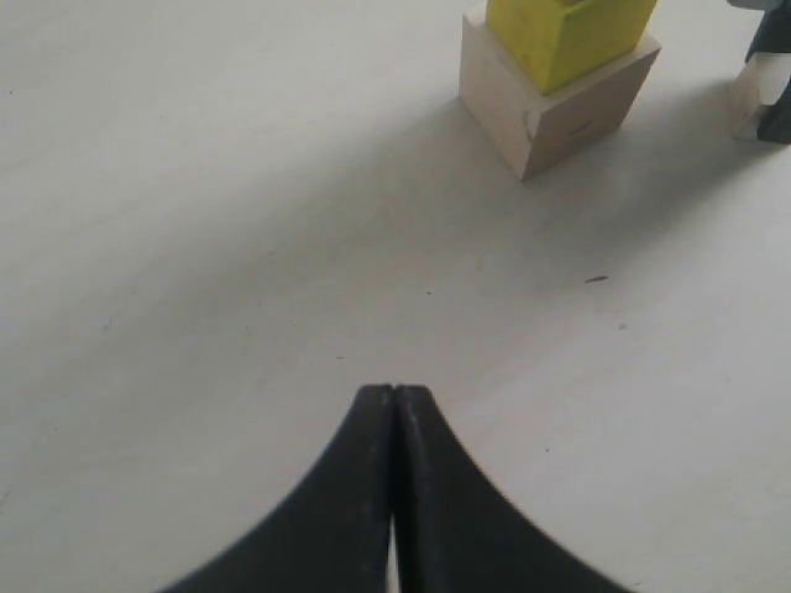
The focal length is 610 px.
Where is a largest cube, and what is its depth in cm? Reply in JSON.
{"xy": [537, 129], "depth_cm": 34.1}
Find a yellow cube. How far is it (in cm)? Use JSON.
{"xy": [559, 40], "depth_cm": 28.9}
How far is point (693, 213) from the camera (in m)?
0.39
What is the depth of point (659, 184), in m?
0.39
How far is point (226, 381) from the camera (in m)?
0.37
